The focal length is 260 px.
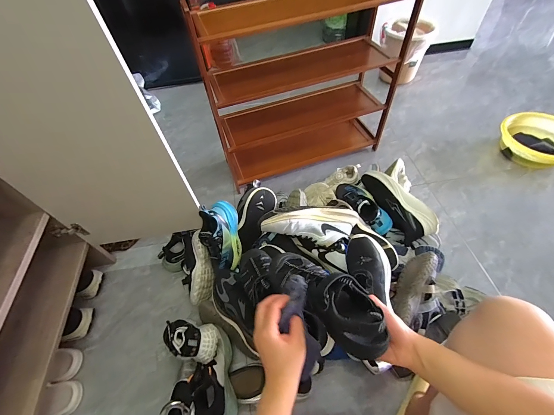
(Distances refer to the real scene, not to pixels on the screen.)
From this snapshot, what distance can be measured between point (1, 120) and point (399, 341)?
880 millimetres

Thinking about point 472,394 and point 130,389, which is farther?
point 130,389

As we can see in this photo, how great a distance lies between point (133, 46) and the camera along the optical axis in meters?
2.284

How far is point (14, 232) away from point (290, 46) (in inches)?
73.68

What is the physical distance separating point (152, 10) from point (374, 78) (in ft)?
6.327

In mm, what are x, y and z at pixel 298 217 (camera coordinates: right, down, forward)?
(57, 26, 691)

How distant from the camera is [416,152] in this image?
1.175 m

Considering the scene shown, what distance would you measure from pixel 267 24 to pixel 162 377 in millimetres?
1367

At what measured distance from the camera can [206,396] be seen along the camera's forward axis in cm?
65.6

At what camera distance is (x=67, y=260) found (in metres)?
0.768

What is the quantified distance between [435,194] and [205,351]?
96.6 cm

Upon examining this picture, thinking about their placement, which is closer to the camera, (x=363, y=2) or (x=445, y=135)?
(x=363, y=2)

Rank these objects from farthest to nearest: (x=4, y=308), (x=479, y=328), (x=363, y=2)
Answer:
(x=363, y=2), (x=4, y=308), (x=479, y=328)

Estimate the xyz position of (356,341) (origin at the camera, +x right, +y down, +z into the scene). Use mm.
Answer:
(119, 200, 394)

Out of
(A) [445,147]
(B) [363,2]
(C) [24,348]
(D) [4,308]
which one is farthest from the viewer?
(A) [445,147]

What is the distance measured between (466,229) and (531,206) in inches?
10.91

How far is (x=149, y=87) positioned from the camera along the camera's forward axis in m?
1.520

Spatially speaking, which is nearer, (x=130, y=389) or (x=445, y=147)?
(x=130, y=389)

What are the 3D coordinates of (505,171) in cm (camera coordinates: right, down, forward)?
(90.0, -14.4, 103.9)

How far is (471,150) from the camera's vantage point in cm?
114.0

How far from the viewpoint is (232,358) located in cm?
72.4

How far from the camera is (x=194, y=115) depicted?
55.11 inches

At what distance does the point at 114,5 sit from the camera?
2.021m
